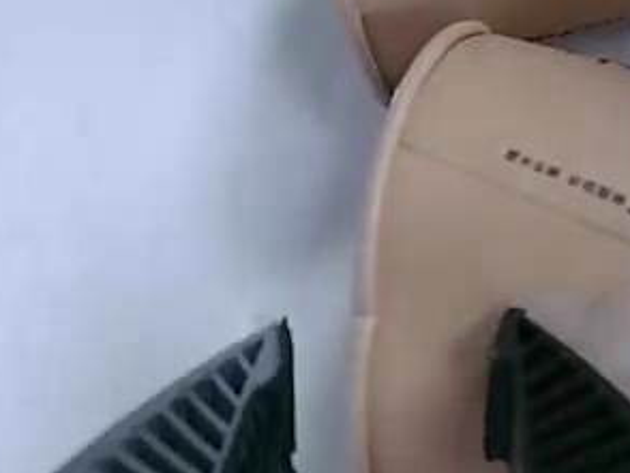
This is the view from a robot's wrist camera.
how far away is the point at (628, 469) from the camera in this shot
0.094 m.
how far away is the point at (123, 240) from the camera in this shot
0.228 m.
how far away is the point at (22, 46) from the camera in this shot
0.267 m.
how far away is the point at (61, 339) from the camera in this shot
0.225 m.
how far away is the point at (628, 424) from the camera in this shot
0.099 m.
